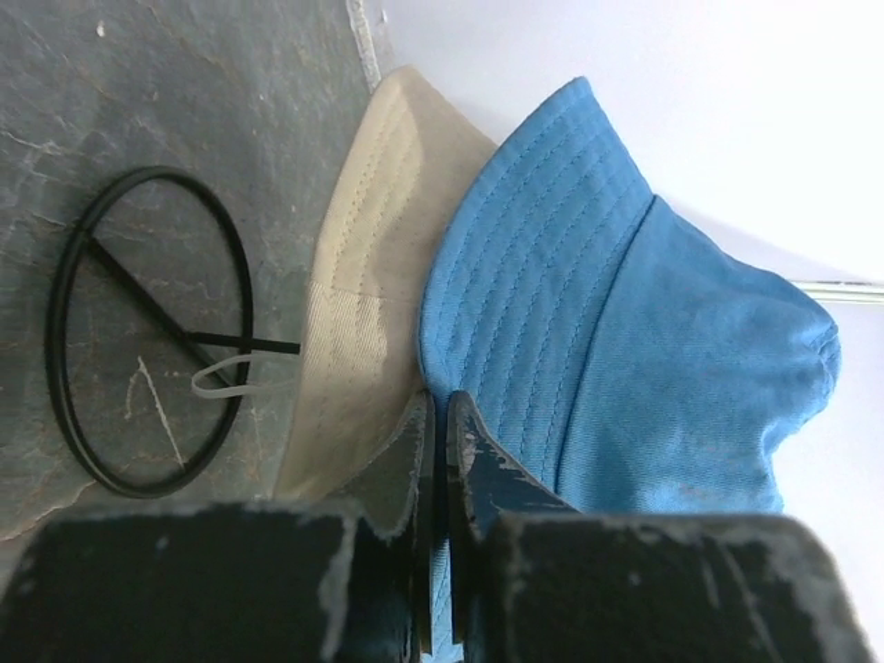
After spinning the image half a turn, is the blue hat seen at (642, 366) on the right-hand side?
no
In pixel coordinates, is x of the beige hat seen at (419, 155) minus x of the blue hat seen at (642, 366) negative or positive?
negative
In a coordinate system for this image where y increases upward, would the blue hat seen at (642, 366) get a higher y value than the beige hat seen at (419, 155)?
no
